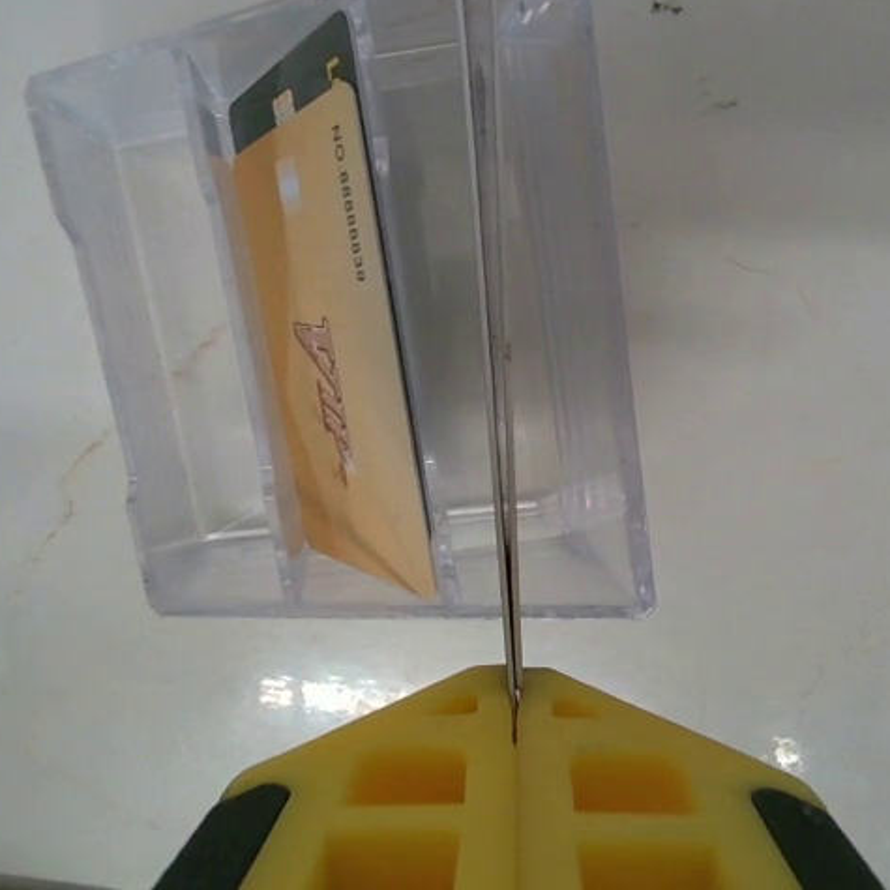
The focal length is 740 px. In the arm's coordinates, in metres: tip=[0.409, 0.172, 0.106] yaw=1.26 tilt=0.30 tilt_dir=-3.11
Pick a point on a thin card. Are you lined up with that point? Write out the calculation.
Thin card: pixel (300, 169)
Spot straight below the gripper: (554, 510)
Error right in the image ≈ -0.043 m
Error up in the image ≈ 0.074 m
Image right, in the arm's axes = (cos(yaw), sin(yaw)) = (cos(1.26), sin(1.26)) = (0.306, 0.952)
Image up, in the arm's axes = (-sin(yaw), cos(yaw)) = (-0.952, 0.306)
Move = error right × image right + error up × image up = -0.043 × (0.306, 0.952) + 0.074 × (-0.952, 0.306) = (-0.084, -0.018) m
Goal = tip + move = (0.409, 0.172) + (-0.084, -0.018) = (0.325, 0.154) m
Distance to move = √((-0.084)² + (-0.018)²) = 0.086 m
Lined up (within 0.02 m)? 0.086 ≥ 0.02, so no
